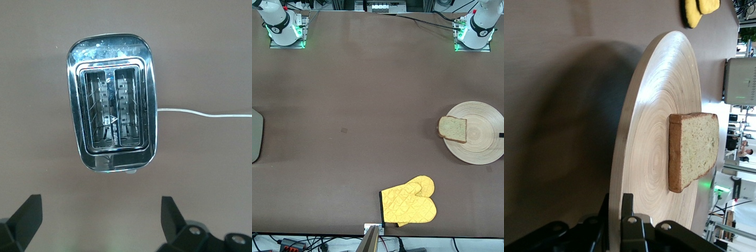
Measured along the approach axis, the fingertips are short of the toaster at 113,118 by 22.2 cm.
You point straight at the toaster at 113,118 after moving 0.6 cm right and 5.0 cm up.
